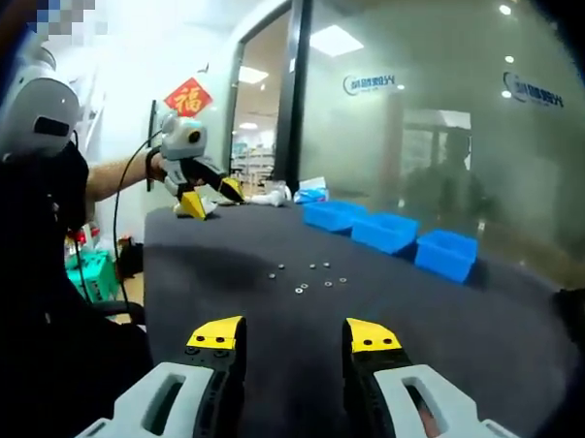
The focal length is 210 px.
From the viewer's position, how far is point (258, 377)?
0.124m

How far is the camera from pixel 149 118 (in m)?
1.251

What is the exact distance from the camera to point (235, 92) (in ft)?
5.263

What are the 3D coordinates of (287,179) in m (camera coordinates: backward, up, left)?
(-1.040, 0.201, 0.025)

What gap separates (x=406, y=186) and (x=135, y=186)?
1896 mm

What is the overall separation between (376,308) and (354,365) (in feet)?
0.592

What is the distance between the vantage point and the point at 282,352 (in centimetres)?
15.4

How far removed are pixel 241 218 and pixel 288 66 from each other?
910 mm

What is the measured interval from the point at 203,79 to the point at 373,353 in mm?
2040

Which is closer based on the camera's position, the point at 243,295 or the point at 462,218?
the point at 243,295

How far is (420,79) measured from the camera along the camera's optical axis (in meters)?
0.470

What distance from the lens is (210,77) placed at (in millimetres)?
1422

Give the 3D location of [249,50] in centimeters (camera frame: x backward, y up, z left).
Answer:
(-141.8, 158.5, 40.7)

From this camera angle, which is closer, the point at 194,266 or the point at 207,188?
the point at 194,266

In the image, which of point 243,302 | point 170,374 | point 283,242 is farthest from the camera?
point 283,242

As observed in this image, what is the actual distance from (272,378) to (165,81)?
2025mm

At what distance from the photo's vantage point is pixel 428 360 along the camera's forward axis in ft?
0.416

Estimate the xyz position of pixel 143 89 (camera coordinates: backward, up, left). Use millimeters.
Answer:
(-1134, 1113, 1276)

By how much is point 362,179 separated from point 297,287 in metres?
0.597

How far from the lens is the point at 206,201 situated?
1.830 ft

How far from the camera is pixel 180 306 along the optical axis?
193 millimetres

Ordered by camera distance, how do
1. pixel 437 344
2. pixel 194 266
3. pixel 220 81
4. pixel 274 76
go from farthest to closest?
1. pixel 220 81
2. pixel 274 76
3. pixel 194 266
4. pixel 437 344

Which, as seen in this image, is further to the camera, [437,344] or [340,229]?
[340,229]
